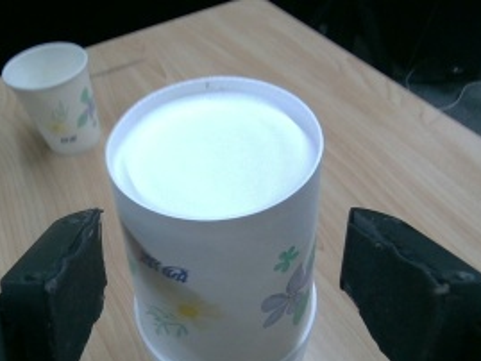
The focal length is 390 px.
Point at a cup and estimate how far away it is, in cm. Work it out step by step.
Pixel: (43, 74)
Edge pixels: (41, 46), (60, 153)
Apparent size = √((60 - 41)² + (153 - 46)²) = 109 px
Physical size ≈ 9.7 cm
Depth = focal length · physical size / apparent size = 390 · 9.7 / 109 = 34.7 cm
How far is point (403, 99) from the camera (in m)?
0.38
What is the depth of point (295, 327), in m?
0.12
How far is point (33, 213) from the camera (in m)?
0.33
